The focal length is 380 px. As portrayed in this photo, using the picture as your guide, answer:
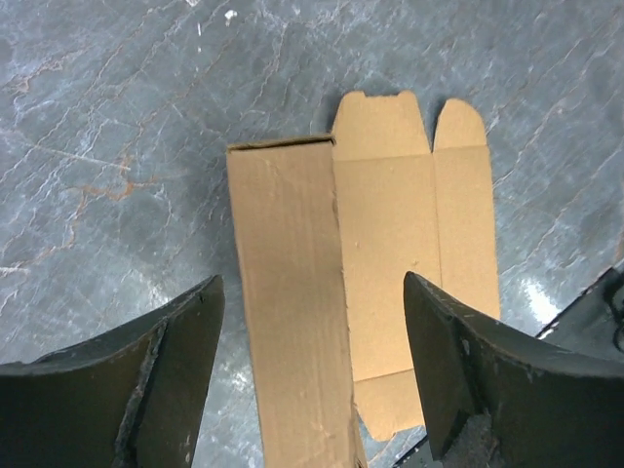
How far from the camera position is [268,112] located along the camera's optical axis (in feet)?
0.87

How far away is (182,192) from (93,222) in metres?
0.06

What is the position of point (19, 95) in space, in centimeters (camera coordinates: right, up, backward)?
(-18.1, 8.5, -22.9)

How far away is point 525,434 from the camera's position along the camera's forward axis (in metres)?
0.06

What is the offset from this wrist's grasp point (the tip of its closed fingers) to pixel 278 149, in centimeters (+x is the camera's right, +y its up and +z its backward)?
(-1.5, 5.8, -2.2)

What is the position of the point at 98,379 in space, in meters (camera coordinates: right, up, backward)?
(-0.037, -0.025, -0.064)

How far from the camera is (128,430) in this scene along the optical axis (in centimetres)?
7.4

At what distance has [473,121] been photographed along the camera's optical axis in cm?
30.3

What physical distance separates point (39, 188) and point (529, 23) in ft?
1.26

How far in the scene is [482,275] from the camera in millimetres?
317

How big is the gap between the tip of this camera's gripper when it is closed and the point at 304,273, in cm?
3.0

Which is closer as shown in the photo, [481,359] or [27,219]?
[481,359]

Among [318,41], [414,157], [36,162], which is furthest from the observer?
[414,157]

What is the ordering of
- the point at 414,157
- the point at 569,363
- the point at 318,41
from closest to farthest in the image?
1. the point at 569,363
2. the point at 318,41
3. the point at 414,157

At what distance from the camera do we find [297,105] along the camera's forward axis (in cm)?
27.0

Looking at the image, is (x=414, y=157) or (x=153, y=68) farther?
(x=414, y=157)

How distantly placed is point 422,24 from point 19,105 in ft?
0.92

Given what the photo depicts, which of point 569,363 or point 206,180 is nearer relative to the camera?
point 569,363

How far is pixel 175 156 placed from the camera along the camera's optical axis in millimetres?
254

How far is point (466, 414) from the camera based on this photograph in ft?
0.29

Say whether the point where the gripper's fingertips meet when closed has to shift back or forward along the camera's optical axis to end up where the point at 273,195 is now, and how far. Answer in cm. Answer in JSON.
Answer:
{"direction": "forward", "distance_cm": 2.6}

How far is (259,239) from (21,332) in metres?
0.18

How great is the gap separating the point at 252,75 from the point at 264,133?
3.9 centimetres

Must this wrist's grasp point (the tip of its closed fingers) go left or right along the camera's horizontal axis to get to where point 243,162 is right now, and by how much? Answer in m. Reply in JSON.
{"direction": "left", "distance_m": 0.032}

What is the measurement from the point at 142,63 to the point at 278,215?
0.15 m

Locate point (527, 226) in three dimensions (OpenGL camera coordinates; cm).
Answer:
(18.0, 0.7, -32.6)

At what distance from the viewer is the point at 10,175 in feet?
0.76
